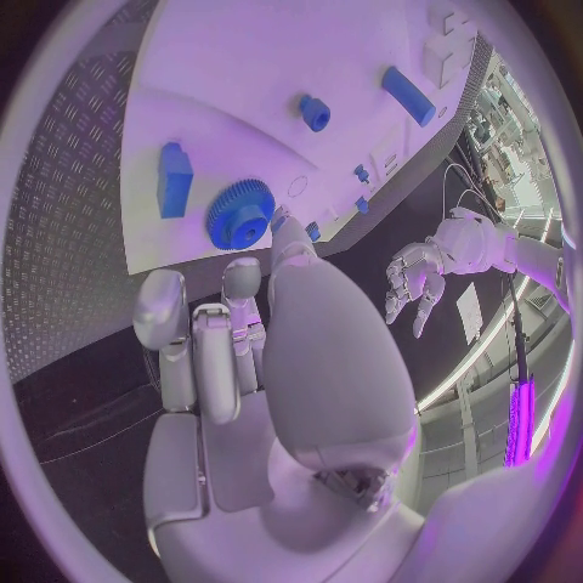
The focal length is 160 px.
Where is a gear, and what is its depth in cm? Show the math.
Location: (239, 215)
Endpoints: (212, 242), (267, 187)
Size in the image = √((267 − 212)² + (242 − 187)²) = 78 px
Physical size ≈ 5.6 cm
Distance from the camera = focal length × physical size ÷ size in the image = 160 × 5.6 ÷ 78 = 11.5 cm
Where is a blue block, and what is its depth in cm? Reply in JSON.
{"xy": [174, 179], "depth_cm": 5.2}
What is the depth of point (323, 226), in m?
0.295
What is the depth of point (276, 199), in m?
0.152
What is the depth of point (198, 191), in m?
0.092
